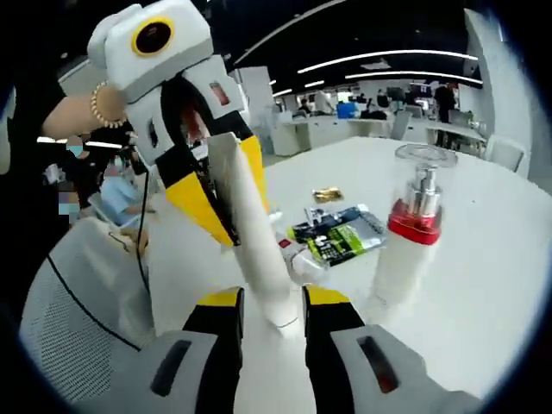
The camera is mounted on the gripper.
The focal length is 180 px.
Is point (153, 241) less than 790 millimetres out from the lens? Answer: Yes.
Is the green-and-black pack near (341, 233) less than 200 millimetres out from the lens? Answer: No.
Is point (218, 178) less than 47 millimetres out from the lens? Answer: No.
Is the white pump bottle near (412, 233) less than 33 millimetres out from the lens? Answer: No.
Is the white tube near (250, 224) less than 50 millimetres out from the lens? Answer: No.
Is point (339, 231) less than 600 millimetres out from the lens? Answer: Yes.
